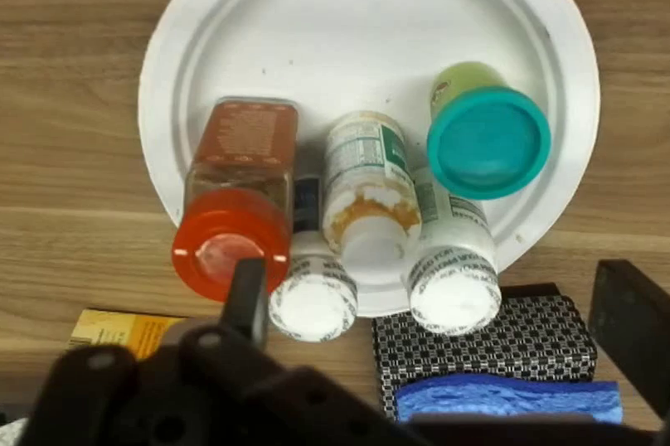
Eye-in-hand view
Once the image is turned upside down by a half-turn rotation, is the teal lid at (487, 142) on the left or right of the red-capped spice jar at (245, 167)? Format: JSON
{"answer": "left"}
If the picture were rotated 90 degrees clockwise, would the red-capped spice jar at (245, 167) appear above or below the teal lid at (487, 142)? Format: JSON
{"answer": "above"}
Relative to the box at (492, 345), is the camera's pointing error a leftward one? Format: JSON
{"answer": "yes"}
